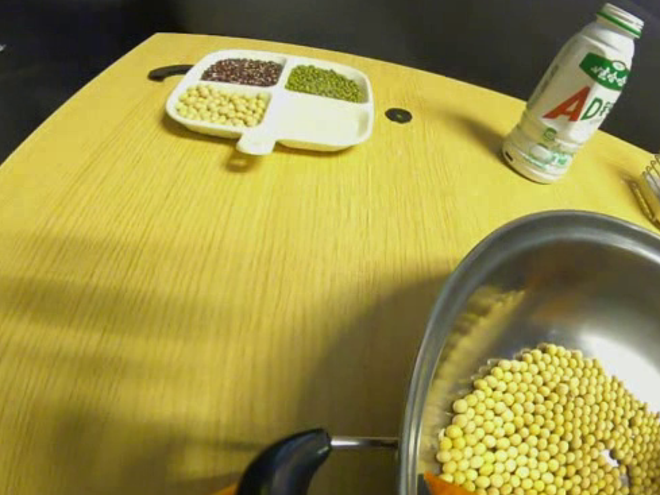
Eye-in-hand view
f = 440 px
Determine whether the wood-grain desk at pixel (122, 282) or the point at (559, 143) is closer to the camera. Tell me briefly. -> Going with the wood-grain desk at pixel (122, 282).
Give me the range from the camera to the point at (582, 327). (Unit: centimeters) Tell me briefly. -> 20.5 cm, roughly.
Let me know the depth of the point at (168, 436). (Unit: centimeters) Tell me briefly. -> Somewhere near 15.0 cm.
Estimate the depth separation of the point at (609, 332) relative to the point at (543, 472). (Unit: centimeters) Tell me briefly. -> Estimated 5.3 cm.
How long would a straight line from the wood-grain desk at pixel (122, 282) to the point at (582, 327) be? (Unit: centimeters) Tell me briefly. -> Roughly 24.5 cm in a straight line.
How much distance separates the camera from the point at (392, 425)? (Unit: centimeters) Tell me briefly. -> Roughly 17.4 cm from the viewpoint.
